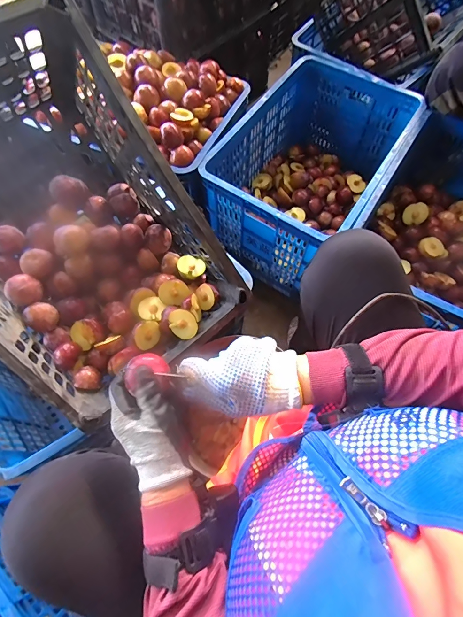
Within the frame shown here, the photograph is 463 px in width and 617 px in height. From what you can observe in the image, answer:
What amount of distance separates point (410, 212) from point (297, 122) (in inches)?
19.78

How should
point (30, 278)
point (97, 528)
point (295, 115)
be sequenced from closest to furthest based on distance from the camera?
point (97, 528) < point (30, 278) < point (295, 115)

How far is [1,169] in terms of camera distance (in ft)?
2.01

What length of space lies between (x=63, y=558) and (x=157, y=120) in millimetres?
818

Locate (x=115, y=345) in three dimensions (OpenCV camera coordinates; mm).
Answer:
(-203, 65, 585)

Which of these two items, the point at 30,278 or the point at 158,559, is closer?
the point at 158,559

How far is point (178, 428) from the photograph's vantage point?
2.349 feet

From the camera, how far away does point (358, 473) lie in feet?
0.82

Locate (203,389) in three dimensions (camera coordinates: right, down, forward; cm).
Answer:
(-3.1, 8.8, 36.5)

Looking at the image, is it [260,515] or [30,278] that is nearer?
[260,515]

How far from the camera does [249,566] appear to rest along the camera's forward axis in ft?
0.85

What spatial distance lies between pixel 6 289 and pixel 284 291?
668mm

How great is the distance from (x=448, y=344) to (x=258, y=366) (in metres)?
0.19

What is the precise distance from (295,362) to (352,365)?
0.06 m

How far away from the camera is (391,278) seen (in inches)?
19.04

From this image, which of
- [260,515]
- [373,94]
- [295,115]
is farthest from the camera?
[295,115]

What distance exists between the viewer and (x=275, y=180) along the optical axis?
1.01 m

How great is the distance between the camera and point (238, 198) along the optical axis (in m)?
0.74

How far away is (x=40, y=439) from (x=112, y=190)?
53.7 cm

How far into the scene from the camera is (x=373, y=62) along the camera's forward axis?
1.01 metres

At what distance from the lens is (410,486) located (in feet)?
0.72

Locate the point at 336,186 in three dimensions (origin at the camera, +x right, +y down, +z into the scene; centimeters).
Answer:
(33.5, -38.7, 105.8)

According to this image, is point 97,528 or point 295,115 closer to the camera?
point 97,528
